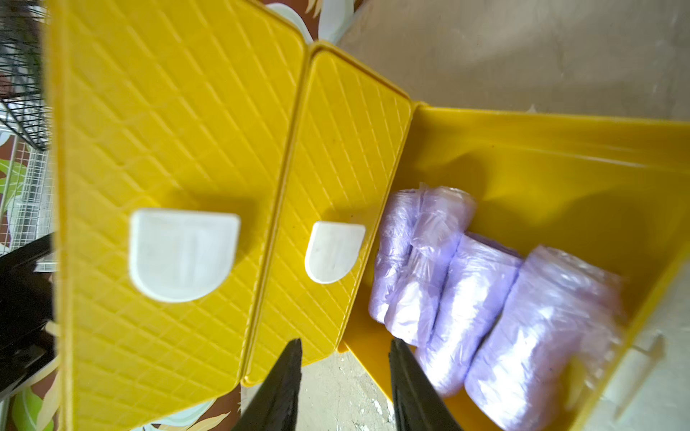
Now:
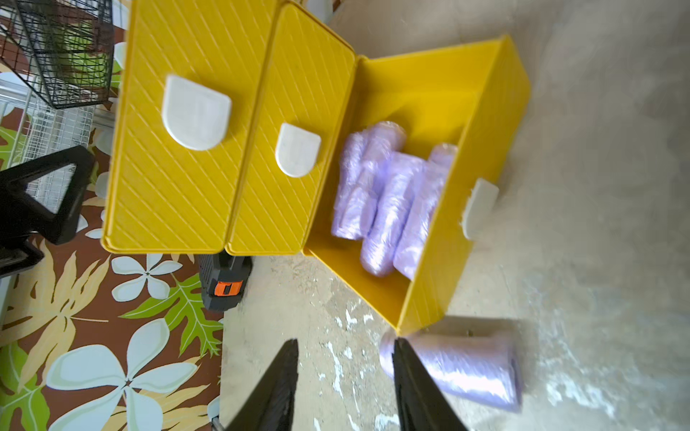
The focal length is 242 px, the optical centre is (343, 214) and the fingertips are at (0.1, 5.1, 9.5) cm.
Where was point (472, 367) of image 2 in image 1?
out of view
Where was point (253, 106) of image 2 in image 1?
[272, 210]
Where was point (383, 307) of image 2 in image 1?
out of view
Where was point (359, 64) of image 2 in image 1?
[416, 113]
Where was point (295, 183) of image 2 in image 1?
[331, 285]
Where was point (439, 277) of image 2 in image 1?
out of view
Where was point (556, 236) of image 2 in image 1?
out of view
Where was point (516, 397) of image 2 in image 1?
out of view
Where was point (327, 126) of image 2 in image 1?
[371, 205]
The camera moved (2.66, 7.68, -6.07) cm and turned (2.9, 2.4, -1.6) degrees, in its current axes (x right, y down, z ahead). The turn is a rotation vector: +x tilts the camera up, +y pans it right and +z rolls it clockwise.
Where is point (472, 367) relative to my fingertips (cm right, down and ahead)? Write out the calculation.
In image 1: out of view, so can't triangulate
Estimated depth ~ 16.2 cm
Right of the camera ~ 8.7 cm
Down from the camera ~ 9.6 cm
From the fingertips = (right, down, depth) - fingertips = (8.7, 9.6, 16.2) - (0.1, 5.1, 9.5) = (8.6, 4.5, 6.7) cm
Between the fingers? no
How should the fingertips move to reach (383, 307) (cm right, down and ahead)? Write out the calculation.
In image 1: out of view, so can't triangulate
Estimated depth ~ 19.5 cm
Right of the camera ~ 3.2 cm
Down from the camera ~ 6.9 cm
From the fingertips = (right, down, depth) - fingertips = (3.2, 6.9, 19.5) - (0.1, 5.1, 9.5) = (3.1, 1.8, 10.0) cm
Between the fingers? no
